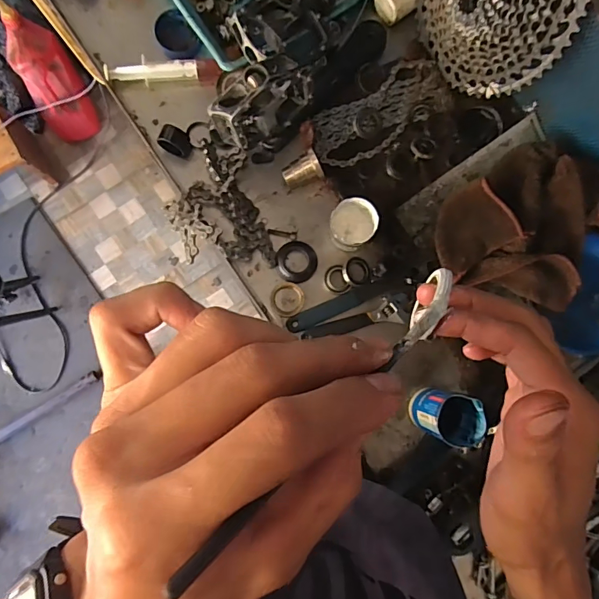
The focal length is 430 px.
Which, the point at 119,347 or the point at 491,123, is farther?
the point at 491,123

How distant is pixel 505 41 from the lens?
46.2 cm

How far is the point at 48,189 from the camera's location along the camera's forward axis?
1.376 m

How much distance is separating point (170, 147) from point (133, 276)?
95.6cm

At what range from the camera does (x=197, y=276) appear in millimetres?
1406

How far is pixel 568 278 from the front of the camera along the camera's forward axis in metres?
0.503

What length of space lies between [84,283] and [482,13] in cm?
131.3

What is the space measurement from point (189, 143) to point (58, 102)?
3.022 ft

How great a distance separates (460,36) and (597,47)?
13.4 centimetres

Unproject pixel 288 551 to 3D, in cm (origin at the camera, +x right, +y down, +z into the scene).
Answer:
(-0.4, 8.6, 14.3)

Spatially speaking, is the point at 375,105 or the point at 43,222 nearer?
the point at 375,105

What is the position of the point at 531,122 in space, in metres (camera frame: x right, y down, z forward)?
(0.281, -0.214, 0.530)

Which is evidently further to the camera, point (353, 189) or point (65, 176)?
point (65, 176)

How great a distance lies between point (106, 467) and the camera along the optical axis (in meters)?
0.121

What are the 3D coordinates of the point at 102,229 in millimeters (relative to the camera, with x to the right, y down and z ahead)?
(-637, -225, 1396)

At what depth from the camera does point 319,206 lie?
53.5 cm

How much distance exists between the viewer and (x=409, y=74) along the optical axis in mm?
546

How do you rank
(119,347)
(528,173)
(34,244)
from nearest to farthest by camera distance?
(119,347)
(528,173)
(34,244)

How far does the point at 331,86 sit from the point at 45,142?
121.9cm

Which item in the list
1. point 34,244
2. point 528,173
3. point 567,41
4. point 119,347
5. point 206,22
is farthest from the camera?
point 34,244

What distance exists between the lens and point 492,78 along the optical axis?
499 millimetres

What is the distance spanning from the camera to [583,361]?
0.536 m

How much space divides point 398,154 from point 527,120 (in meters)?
0.160
